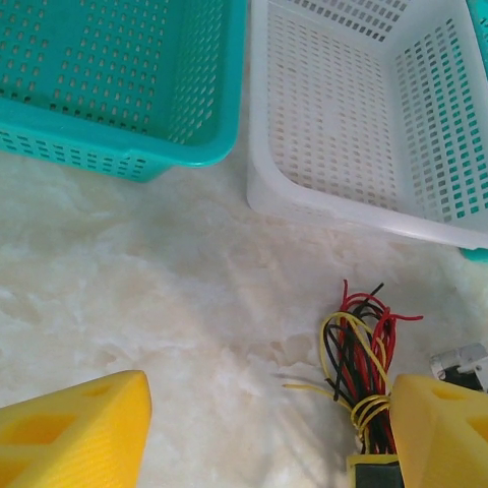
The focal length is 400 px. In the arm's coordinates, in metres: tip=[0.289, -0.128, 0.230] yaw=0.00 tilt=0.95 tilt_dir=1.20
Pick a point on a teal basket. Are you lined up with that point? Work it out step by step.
Teal basket: at (82, 142)
Going straight down, the gripper lands at: (125, 408)
Error right in the picture ≈ -0.057 m
Error up in the picture ≈ 0.130 m
Picture right, in the arm's axes = (cos(yaw), sin(yaw)) = (cos(0.00), sin(0.00)) = (1.000, 0.000)
Picture up, in the arm's axes = (-sin(yaw), cos(yaw)) = (0.000, 1.000)
Move = error right × picture right + error up × picture up = -0.057 × (1.000, 0.000) + 0.130 × (0.000, 1.000) = (-0.057, 0.130) m
Target = tip + move = (0.289, -0.128) + (-0.057, 0.130) = (0.232, 0.002) m
Length of the move = √((-0.057)² + 0.130²) = 0.142 m
Lined up (within 0.02 m)? 0.142 ≥ 0.02, so no
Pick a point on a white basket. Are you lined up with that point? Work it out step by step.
White basket: at (376, 218)
Going straight down, the gripper lands at: (125, 408)
Error right in the picture ≈ 0.138 m
Error up in the picture ≈ 0.128 m
Picture right, in the arm's axes = (cos(yaw), sin(yaw)) = (cos(0.00), sin(0.00)) = (1.000, 0.000)
Picture up, in the arm's axes = (-sin(yaw), cos(yaw)) = (0.000, 1.000)
Move = error right × picture right + error up × picture up = 0.138 × (1.000, 0.000) + 0.128 × (0.000, 1.000) = (0.138, 0.128) m
Target = tip + move = (0.289, -0.128) + (0.138, 0.128) = (0.427, 0.000) m
Length of the move = √(0.138² + 0.128²) = 0.188 m
Lined up (within 0.02 m)? 0.188 ≥ 0.02, so no
